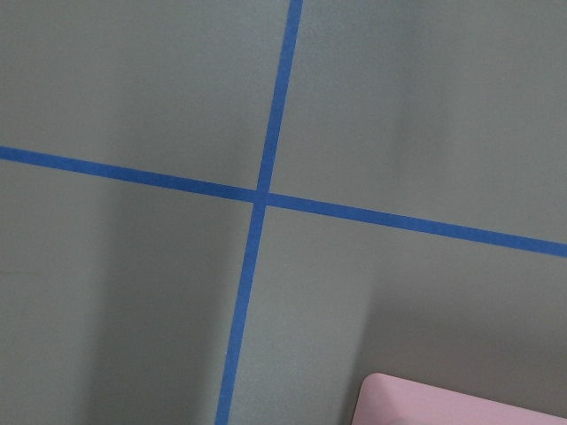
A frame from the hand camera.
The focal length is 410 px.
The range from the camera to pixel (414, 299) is 31.9 cm.
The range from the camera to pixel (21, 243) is 31.8 cm.
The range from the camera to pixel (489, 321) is 31.9 cm.
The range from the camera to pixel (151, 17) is 31.5 cm.
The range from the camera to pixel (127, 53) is 31.6 cm.
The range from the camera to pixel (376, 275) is 31.8 cm.
